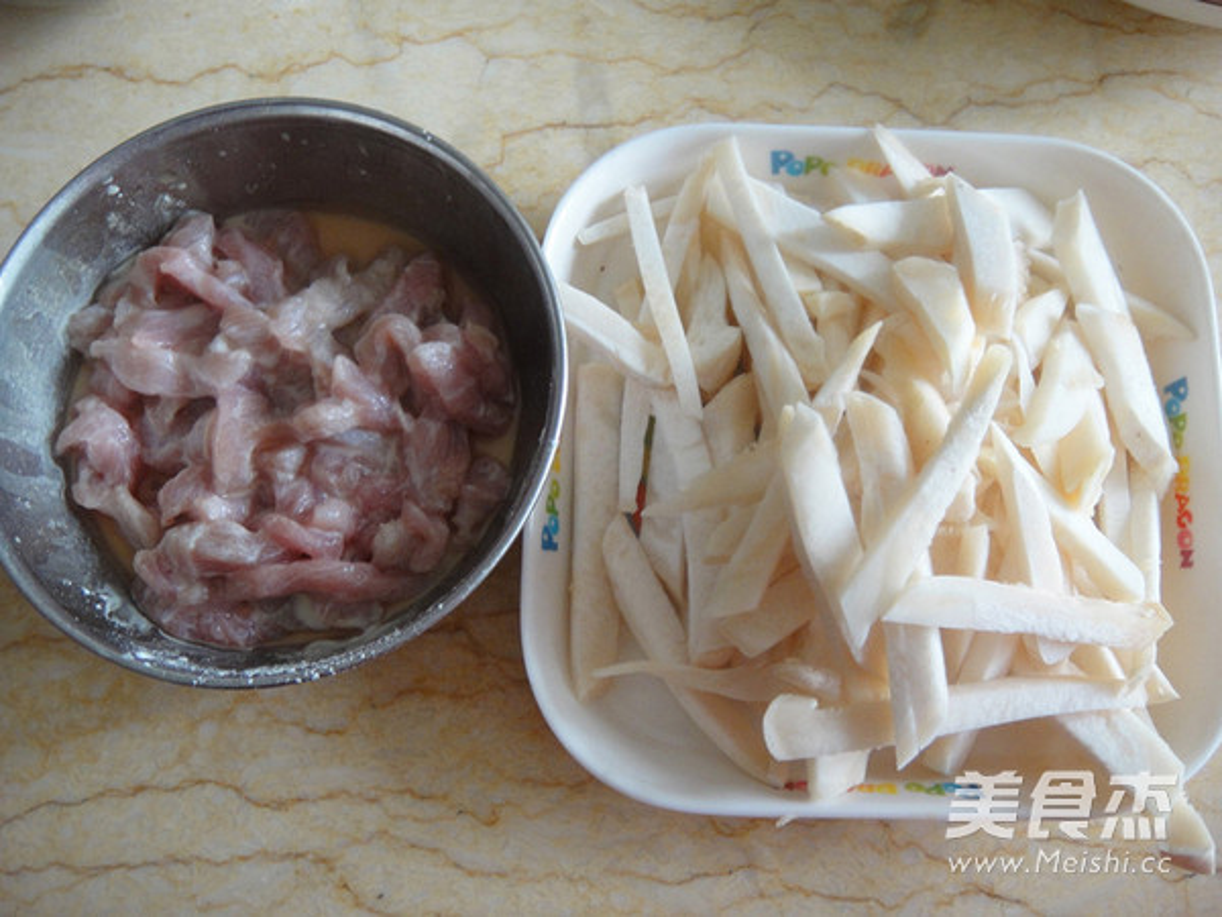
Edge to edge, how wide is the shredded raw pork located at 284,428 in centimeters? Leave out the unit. 12.0
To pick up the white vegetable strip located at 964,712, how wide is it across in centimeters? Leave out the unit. 1.0
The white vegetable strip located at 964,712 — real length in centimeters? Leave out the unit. 9.8
